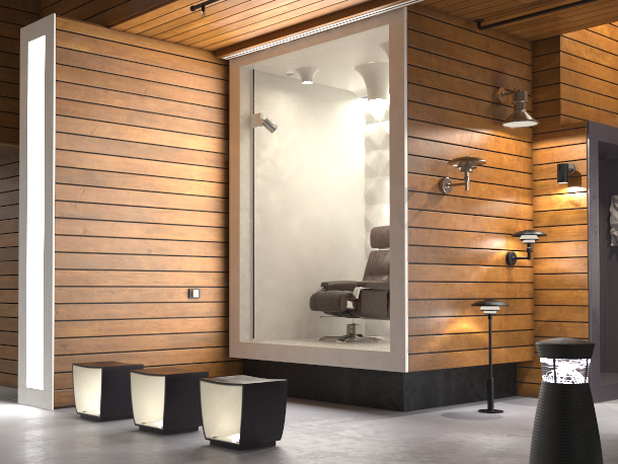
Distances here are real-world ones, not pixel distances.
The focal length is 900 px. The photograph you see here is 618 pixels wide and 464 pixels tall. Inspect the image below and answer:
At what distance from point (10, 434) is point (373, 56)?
4.30 meters

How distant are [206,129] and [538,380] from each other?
362 cm

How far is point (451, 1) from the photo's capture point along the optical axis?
6802mm

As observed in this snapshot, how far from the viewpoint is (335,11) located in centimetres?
700

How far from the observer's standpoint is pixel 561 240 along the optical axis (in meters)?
7.66

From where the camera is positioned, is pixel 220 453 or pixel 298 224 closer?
pixel 220 453

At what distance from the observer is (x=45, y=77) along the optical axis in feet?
23.1

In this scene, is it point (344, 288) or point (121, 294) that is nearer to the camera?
point (121, 294)

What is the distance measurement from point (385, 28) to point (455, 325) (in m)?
2.34

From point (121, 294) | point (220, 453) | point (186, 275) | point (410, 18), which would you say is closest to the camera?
point (220, 453)

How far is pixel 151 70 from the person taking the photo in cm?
760

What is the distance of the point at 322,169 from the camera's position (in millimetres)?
8751

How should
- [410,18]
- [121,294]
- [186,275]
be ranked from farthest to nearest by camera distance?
[186,275]
[121,294]
[410,18]

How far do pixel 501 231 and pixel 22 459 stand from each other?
4.36 meters

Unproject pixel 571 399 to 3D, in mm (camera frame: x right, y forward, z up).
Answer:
(1226, 4245, -785)

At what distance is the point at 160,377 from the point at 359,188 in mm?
3709

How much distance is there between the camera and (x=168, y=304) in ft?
24.9

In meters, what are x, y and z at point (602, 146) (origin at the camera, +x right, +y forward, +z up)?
(2.53, 7.97, 0.74)

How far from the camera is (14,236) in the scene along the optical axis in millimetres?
8353

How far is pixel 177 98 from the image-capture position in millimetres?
7778

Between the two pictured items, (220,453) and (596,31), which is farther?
(596,31)

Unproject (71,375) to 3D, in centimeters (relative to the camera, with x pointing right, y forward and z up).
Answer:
(-186, 690, -112)

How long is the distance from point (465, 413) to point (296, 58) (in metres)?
3.30
